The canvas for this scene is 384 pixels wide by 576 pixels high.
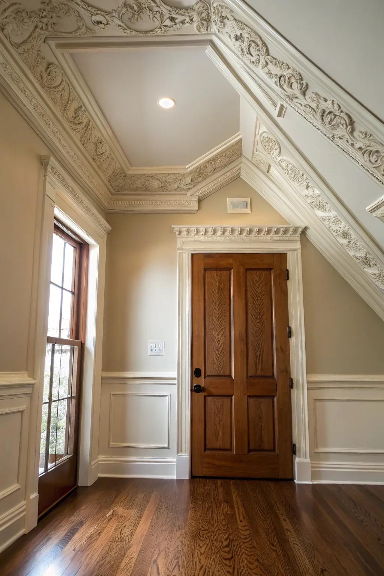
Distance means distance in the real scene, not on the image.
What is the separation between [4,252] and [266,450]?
2.72 m

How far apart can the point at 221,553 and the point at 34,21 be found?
3.02 m

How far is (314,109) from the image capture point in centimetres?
220

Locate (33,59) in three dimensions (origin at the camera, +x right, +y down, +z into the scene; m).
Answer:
(-0.89, -1.29, 2.20)

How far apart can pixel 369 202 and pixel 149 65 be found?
5.56 feet

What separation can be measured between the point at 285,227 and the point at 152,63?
1.85 meters

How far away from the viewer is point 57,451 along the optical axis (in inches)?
112

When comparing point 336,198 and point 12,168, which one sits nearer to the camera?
point 12,168

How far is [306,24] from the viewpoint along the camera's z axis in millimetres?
1881

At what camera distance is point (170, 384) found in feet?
11.8

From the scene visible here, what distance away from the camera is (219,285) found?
12.2ft

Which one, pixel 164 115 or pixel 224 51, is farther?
pixel 164 115

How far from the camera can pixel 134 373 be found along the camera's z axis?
143 inches

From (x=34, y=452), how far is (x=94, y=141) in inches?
89.6

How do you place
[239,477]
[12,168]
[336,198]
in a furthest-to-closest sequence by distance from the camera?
[239,477]
[336,198]
[12,168]

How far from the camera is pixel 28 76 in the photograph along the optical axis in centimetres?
222

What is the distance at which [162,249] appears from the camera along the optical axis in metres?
3.83

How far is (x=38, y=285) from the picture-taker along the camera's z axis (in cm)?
244

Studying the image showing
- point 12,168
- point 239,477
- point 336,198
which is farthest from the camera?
point 239,477

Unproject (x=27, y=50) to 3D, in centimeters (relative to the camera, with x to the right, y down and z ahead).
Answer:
(-90, -129, 212)

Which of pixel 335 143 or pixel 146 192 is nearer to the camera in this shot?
pixel 335 143

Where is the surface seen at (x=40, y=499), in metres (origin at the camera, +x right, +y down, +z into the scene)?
(-0.98, 1.37, 2.52)

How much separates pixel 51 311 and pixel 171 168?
1.81 m
